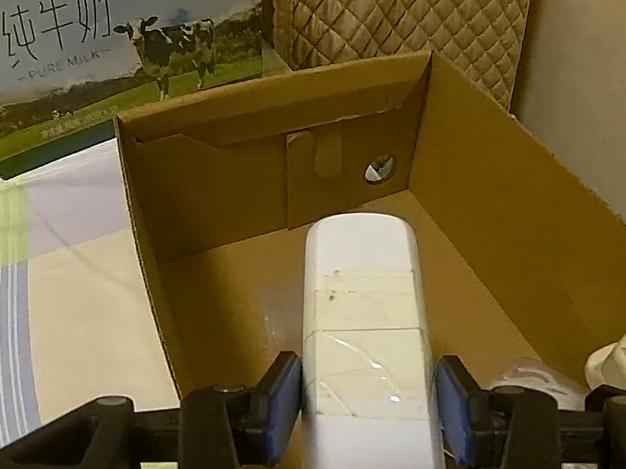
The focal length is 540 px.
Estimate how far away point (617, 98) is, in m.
0.73
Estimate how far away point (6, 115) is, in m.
0.36
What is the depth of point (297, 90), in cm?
31.0
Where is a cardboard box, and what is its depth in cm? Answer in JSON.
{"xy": [90, 11], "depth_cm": 35.6}
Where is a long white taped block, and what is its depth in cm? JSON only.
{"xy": [374, 452], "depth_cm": 12.9}
